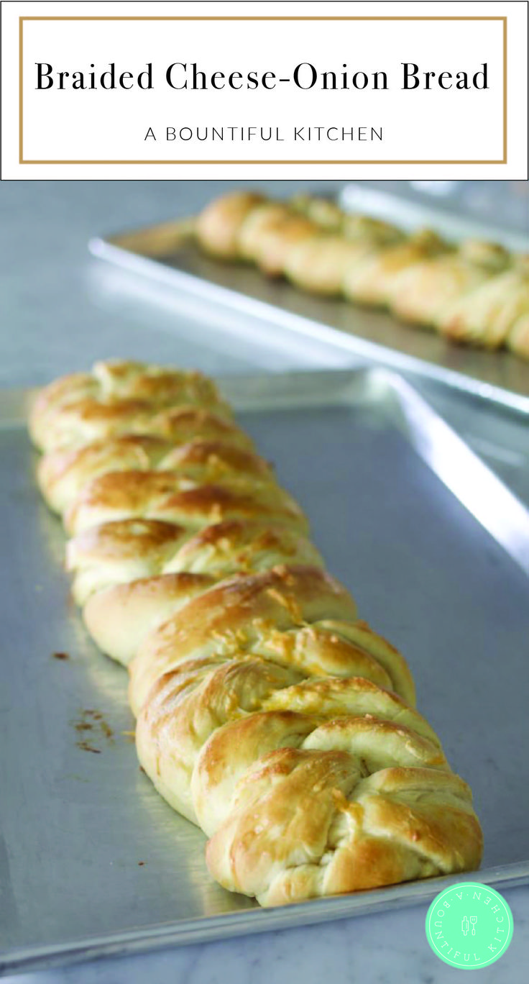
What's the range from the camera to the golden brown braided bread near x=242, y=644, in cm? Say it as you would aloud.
ninety-three centimetres
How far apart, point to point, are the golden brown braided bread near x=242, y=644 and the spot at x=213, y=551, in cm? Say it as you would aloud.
nine centimetres
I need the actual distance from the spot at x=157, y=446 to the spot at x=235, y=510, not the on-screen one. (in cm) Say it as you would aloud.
nine centimetres
